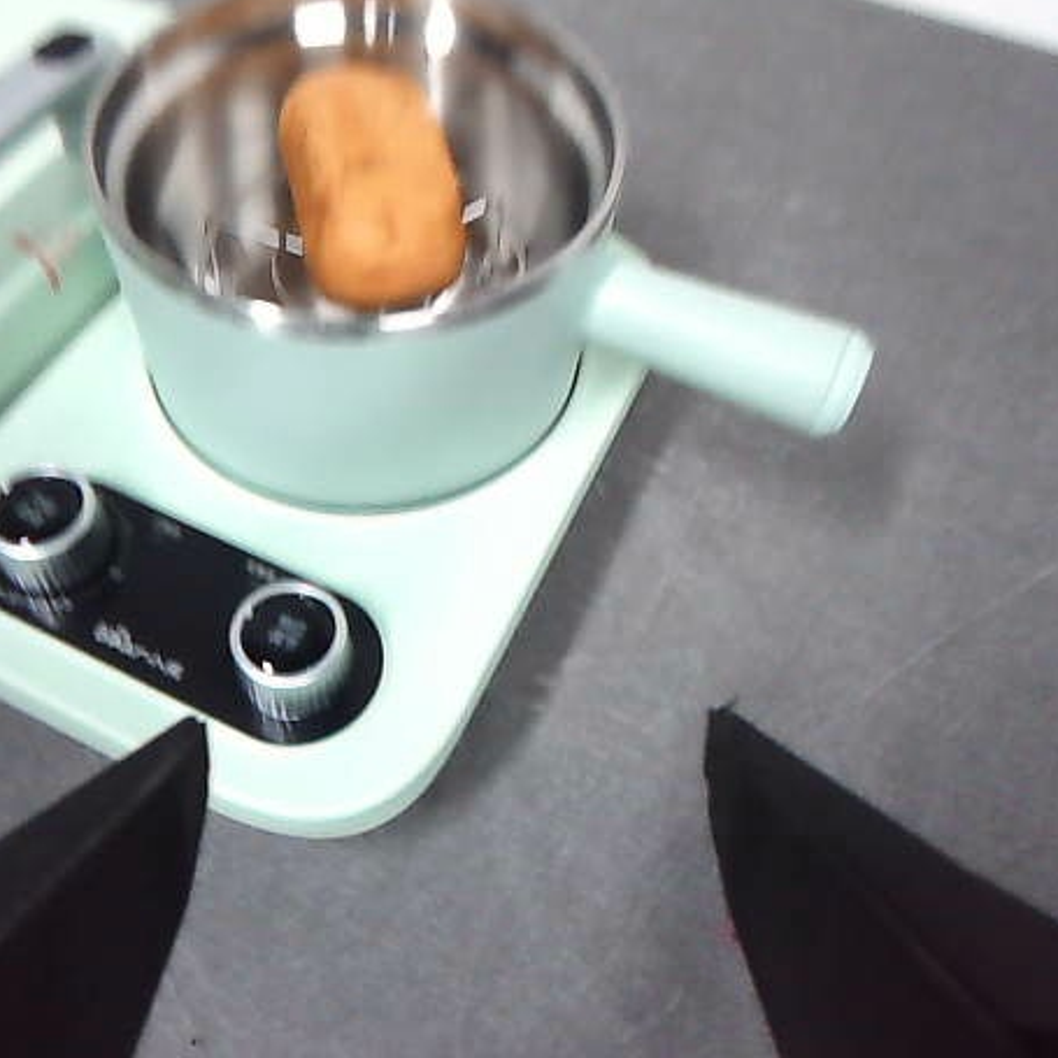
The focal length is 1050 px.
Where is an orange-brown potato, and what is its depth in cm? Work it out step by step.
Location: (373, 175)
Endpoints: (293, 203), (453, 165)
Size in the image = √((453 − 293)² + (203 − 165)²) = 164 px
Real size ≈ 5.1 cm
Distance from the camera = focal length × real size / size in the image = 1050 × 5.1 / 164 = 32.7 cm
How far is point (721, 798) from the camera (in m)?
0.11
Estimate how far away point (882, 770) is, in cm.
35.4
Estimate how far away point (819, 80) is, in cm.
57.6
